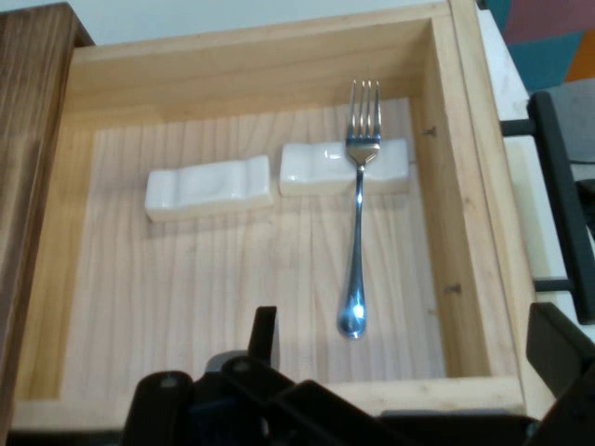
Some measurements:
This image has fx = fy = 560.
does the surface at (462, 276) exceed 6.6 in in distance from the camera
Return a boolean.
true
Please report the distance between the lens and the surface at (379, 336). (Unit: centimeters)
About 40.8 cm.
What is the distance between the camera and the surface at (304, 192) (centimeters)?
About 45.7 cm.
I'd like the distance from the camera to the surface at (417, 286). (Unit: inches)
Roughly 16.5 in.
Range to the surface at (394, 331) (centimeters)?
It's 40.8 cm away.
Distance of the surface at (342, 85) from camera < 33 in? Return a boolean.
true
